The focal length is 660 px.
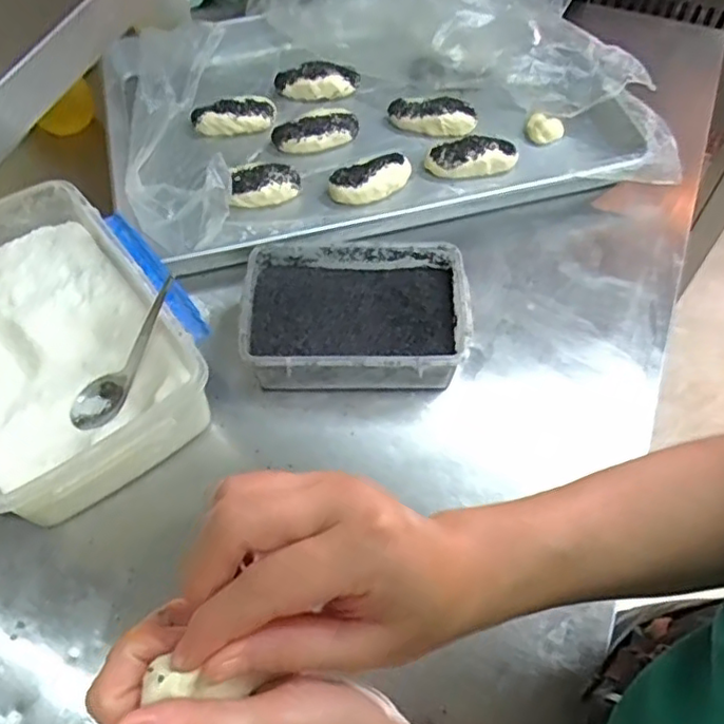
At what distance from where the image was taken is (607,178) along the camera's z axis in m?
0.75

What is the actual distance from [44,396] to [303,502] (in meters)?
0.48

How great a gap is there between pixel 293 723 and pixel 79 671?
14.95 inches

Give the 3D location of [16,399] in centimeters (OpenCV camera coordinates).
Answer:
(-32.4, 3.5, 62.0)

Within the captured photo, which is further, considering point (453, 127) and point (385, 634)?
point (453, 127)

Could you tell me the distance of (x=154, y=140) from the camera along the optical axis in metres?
0.85

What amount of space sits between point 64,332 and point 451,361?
0.38 m

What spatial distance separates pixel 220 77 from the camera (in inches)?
36.79

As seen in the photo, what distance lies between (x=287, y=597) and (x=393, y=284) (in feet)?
1.58

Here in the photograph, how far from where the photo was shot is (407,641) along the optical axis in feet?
0.81

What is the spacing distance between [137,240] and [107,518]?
0.28 metres

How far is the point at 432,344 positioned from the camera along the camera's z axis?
0.65 metres

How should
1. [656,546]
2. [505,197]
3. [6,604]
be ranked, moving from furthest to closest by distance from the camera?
[505,197] → [6,604] → [656,546]

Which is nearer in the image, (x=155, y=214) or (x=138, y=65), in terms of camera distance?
(x=155, y=214)

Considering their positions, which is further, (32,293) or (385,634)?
(32,293)

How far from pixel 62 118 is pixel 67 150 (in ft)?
0.13

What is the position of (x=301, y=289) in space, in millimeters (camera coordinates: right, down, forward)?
(-60, -72, 659)

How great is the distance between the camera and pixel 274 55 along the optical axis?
0.96 meters

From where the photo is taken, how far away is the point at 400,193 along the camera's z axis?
804 millimetres

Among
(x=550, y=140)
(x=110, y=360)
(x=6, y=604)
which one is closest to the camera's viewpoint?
(x=6, y=604)

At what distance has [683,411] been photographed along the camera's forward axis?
1.61 meters

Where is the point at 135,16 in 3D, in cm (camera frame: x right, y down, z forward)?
(-30.2, -46.1, 88.2)

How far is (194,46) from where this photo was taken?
0.89 m
